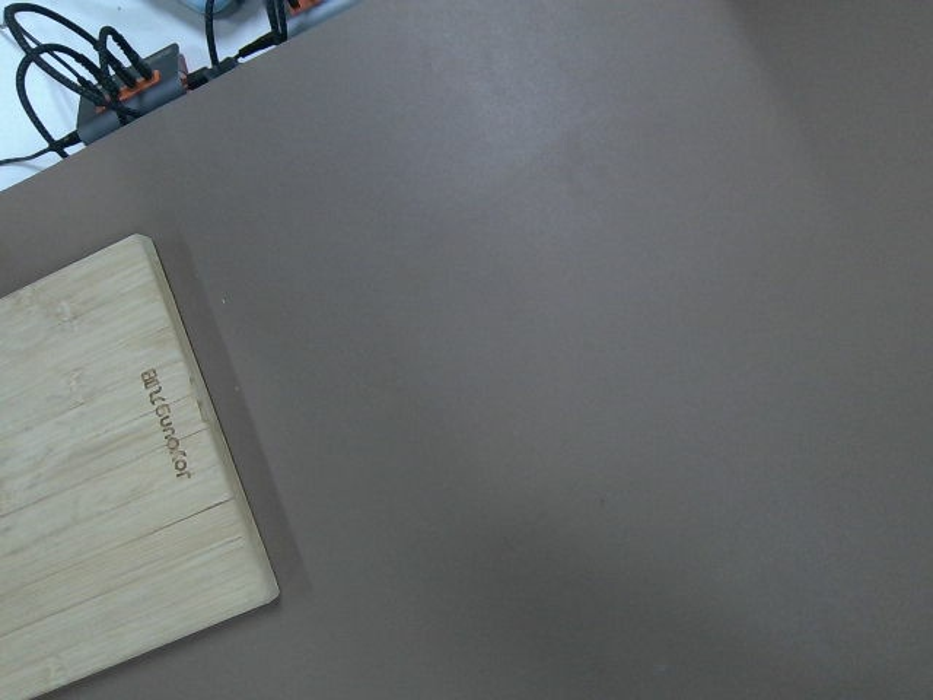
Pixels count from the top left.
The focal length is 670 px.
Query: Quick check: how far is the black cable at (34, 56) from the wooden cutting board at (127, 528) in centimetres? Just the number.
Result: 33.0
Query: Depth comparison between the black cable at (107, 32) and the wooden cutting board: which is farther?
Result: black cable
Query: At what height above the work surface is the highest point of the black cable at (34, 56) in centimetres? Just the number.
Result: 1.8
